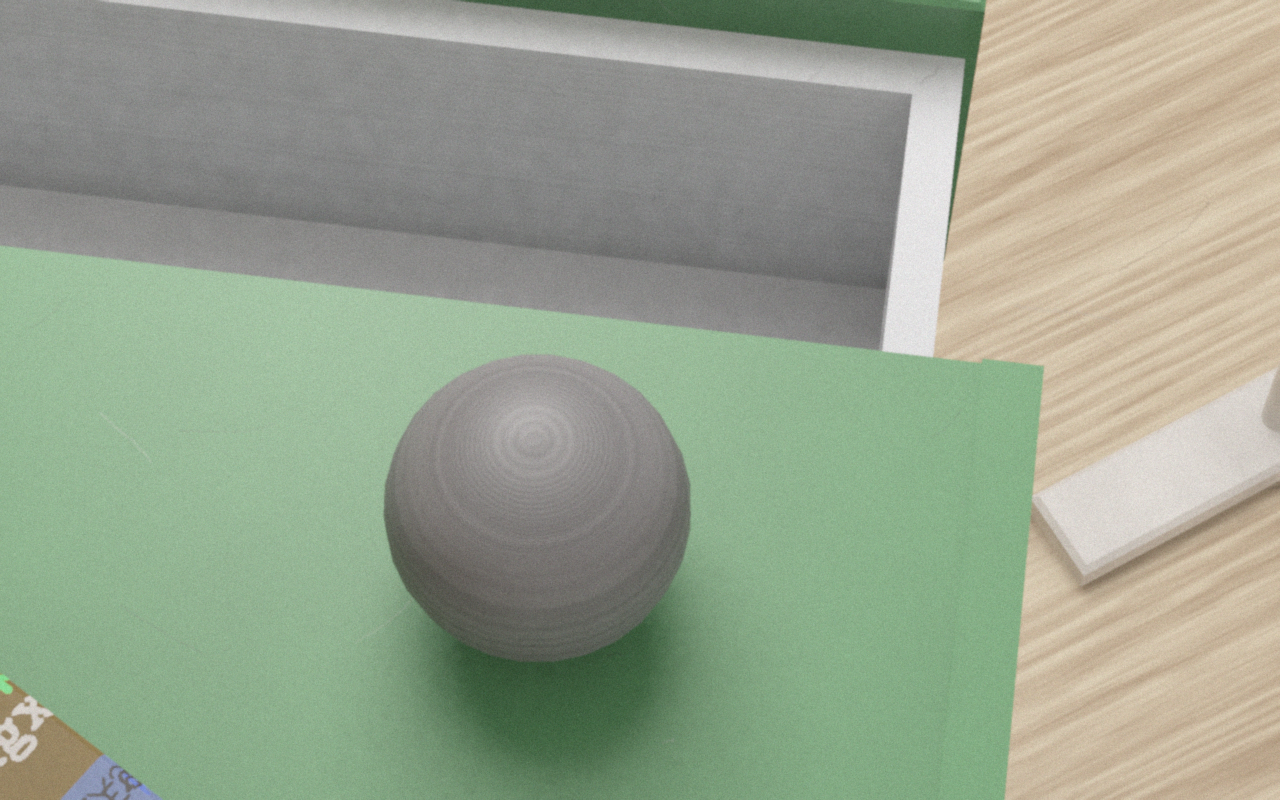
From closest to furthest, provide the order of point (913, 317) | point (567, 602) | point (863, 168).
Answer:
point (567, 602), point (913, 317), point (863, 168)

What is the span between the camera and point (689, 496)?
472 mm

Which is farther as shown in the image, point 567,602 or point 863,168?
point 863,168

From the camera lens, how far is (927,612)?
491 mm

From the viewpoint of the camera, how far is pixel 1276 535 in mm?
1037

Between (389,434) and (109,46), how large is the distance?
116 mm

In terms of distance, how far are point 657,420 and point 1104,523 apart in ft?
1.883

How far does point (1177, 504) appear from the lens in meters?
1.029

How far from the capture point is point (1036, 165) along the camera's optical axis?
1.097 meters

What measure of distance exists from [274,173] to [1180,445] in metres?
0.485

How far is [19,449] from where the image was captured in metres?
0.503

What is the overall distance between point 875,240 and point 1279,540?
46.2 cm

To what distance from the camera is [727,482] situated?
501 millimetres

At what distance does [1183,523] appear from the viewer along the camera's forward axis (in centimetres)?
102.9

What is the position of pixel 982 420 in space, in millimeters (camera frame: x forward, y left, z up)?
(505, -51, -3)

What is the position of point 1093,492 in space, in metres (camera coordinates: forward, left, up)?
(1.030, -0.137, -0.028)

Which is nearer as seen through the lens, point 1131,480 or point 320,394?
point 320,394
